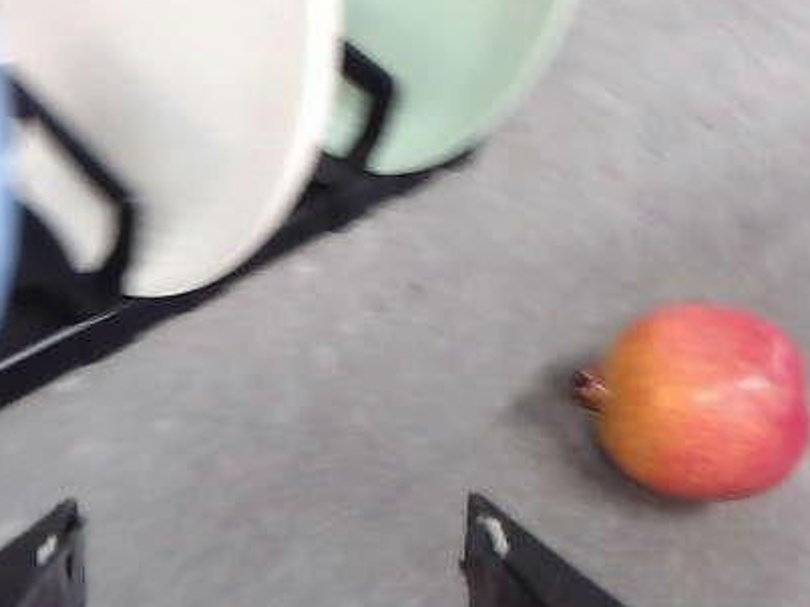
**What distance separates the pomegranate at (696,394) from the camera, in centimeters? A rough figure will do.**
34 cm

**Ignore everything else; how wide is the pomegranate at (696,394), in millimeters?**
81 mm

